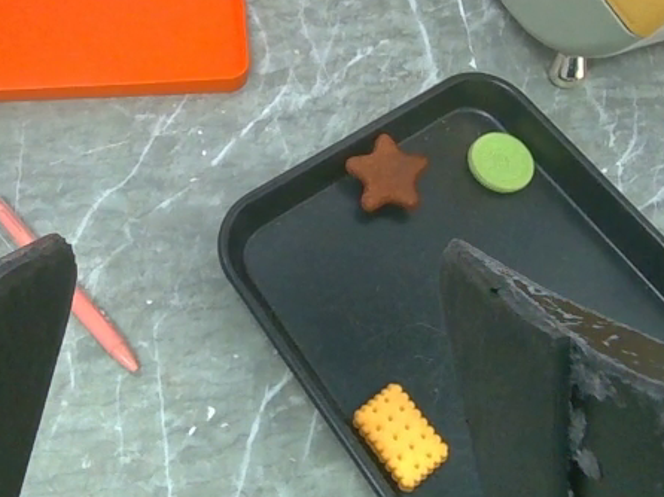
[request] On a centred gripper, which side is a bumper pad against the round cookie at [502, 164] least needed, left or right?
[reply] left
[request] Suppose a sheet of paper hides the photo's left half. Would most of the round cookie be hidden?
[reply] no
